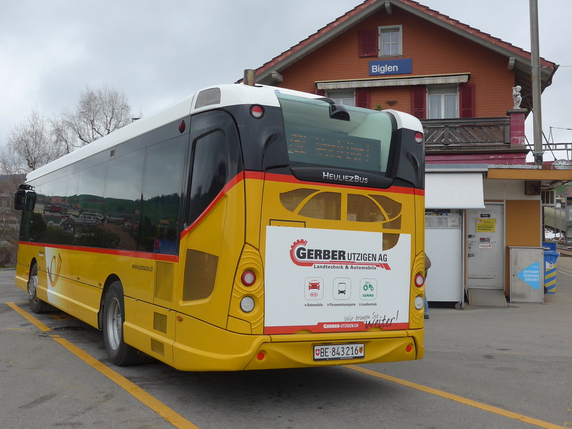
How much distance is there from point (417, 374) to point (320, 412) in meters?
2.07

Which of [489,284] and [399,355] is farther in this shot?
[489,284]

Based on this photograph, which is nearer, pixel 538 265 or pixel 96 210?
pixel 96 210

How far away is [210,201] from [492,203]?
12.7 meters

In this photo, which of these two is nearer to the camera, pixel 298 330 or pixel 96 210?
pixel 298 330

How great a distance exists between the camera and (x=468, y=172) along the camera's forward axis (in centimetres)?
1514

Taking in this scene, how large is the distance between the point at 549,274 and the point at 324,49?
35.5ft

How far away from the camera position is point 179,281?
20.0 feet

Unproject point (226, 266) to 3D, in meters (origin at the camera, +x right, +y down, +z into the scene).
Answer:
(-0.50, 0.43, 5.53)

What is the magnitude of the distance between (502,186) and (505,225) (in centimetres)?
102

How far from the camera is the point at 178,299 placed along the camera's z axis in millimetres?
6078

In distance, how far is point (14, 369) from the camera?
7.46 metres

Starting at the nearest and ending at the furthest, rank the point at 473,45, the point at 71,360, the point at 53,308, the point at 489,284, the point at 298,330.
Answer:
the point at 298,330
the point at 71,360
the point at 53,308
the point at 489,284
the point at 473,45

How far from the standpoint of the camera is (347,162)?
622 centimetres

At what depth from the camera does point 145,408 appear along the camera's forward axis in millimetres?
5840

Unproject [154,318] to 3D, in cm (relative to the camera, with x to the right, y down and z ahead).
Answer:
(-132, 104, 657)

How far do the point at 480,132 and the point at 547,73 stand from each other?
10.0 ft

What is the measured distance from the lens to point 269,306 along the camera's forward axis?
564 cm

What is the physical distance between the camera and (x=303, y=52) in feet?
75.0

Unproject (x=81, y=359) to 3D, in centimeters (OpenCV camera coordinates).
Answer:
(-253, 179, 811)

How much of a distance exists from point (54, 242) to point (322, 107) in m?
6.84

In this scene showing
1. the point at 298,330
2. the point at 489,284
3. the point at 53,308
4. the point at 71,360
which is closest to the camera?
the point at 298,330

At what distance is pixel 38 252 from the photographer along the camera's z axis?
41.1 feet
